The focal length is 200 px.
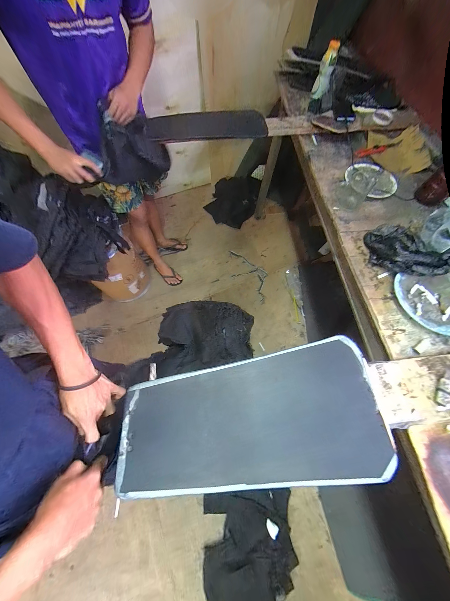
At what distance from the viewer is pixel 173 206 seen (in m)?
1.658

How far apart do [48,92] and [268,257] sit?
1300 mm

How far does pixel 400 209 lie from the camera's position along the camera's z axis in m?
0.641

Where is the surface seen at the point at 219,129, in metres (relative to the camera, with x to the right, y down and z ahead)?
(-0.022, -0.749, 0.862)

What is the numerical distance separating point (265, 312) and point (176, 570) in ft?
4.262

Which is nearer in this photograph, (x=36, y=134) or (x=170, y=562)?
(x=36, y=134)

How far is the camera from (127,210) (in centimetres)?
99.1

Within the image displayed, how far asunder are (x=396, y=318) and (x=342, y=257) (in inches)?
9.10

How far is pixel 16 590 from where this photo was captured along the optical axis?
23.6 cm

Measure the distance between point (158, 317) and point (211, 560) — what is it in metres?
1.195

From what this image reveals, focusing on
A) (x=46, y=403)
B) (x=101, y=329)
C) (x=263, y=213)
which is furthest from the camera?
(x=263, y=213)

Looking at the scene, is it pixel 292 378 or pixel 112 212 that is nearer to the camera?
pixel 292 378

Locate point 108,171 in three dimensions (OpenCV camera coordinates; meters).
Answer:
(-0.444, -0.489, 0.747)

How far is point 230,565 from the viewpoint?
0.851 metres

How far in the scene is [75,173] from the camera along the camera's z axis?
0.645m

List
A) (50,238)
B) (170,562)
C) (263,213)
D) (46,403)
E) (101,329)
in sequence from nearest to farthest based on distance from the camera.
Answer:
(46,403) < (50,238) < (170,562) < (101,329) < (263,213)

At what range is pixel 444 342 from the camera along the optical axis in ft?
1.560

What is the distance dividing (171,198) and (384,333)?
5.766ft

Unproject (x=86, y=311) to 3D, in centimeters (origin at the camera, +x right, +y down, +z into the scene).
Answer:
(-96.9, 8.0, 137.1)

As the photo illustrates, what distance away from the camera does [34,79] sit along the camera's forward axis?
2.040 feet

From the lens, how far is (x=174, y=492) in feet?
1.103

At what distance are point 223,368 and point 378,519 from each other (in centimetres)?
109.9
